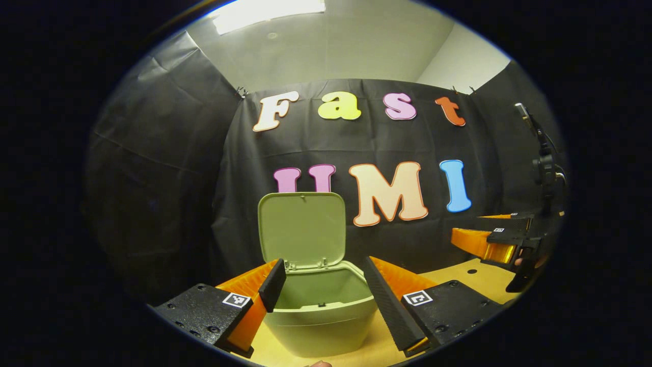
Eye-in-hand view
distance camera the surface at 292,166
760 mm

Along the viewing direction, how far away is the surface at 299,135?
776 mm

Which one is closer up, the surface at 375,97 or the surface at 423,230?
the surface at 423,230

How far does the camera sit from the surface at 401,94?
734 mm

Report the depth value at the surface at 313,229.
340 mm

If I'm looking through this camera, how far away is the surface at 361,231?
668 mm

